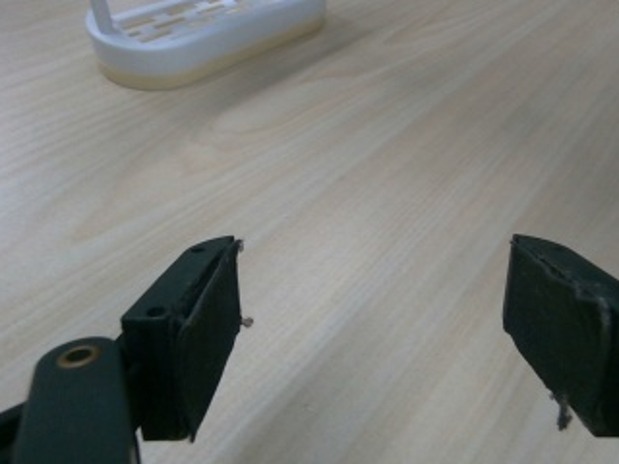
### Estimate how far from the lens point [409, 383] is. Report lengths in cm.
15

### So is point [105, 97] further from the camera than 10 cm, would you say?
Yes

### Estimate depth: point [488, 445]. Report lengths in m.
0.14

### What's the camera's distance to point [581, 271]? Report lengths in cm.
7

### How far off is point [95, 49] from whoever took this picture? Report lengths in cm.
23

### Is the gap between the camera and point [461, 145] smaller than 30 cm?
Yes

